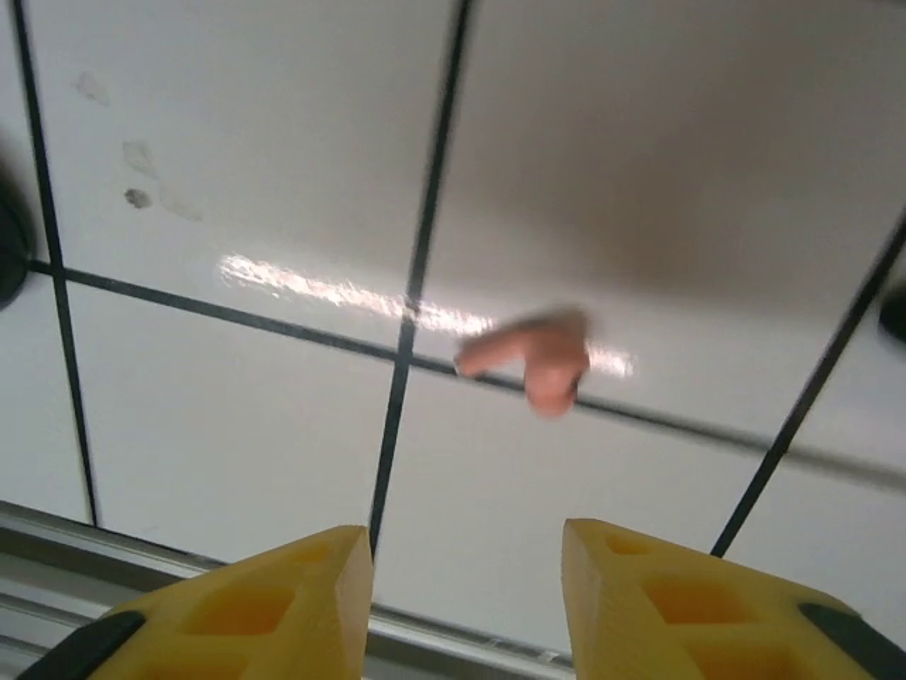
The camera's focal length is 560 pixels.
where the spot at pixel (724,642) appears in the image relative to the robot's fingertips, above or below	below
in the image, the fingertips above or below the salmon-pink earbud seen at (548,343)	below
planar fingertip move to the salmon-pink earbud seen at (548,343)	2.1 cm right / 1.2 cm up
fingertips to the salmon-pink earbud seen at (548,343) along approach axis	5.5 cm
